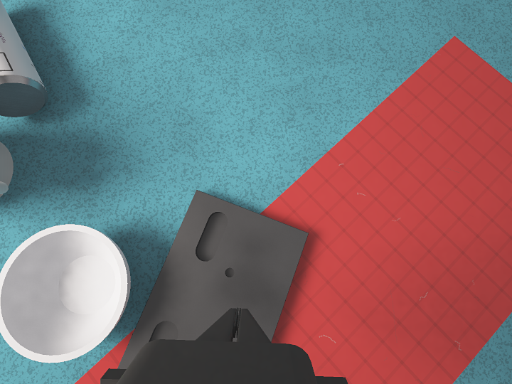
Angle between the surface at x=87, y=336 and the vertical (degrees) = 31°
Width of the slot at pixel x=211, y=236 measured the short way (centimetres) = 1.8 cm
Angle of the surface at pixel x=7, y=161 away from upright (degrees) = 6°
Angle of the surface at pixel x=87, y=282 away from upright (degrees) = 90°
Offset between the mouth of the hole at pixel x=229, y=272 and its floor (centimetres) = 0.3 cm
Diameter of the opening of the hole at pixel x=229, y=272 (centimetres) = 0.8 cm
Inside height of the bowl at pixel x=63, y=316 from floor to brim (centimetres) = 3.2 cm
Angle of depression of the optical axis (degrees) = 78°
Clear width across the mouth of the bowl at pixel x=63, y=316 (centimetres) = 9.1 cm
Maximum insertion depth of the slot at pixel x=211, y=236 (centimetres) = 0.7 cm
